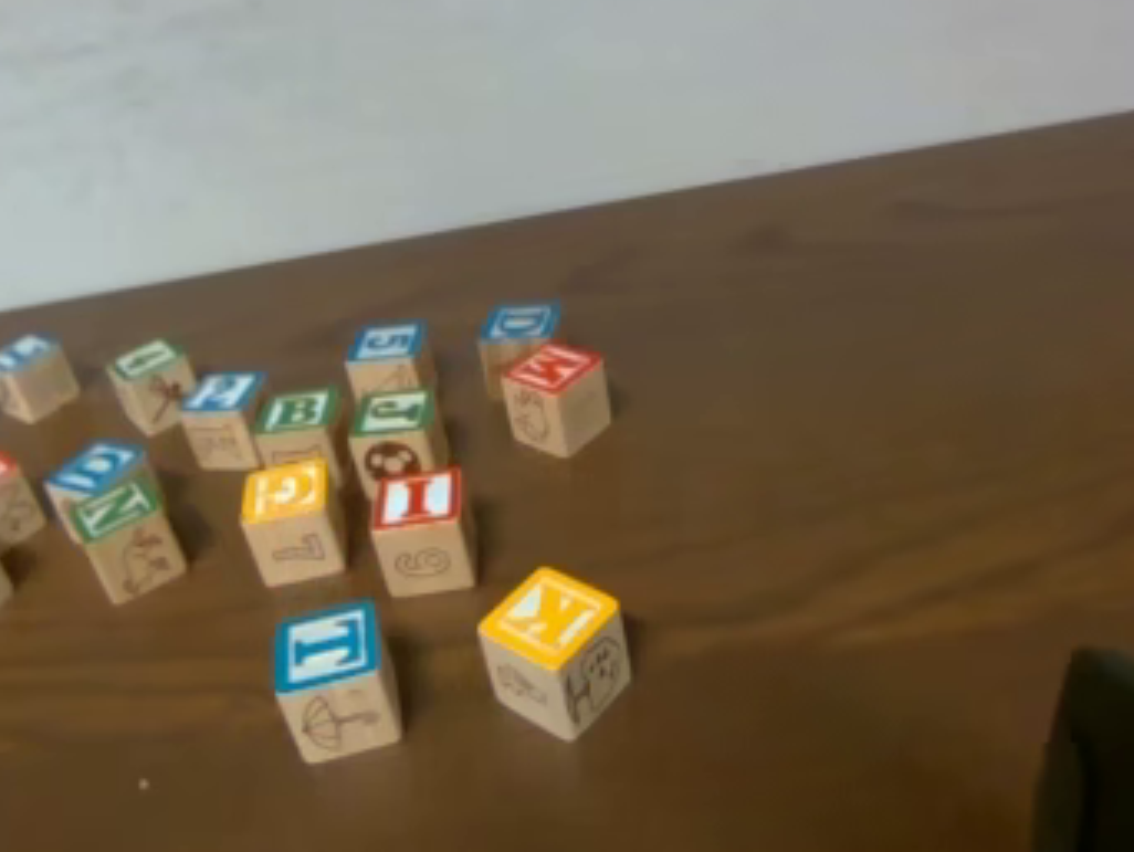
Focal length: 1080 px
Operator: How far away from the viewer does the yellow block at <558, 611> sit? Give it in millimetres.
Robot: 302 millimetres.
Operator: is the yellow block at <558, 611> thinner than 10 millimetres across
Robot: No.
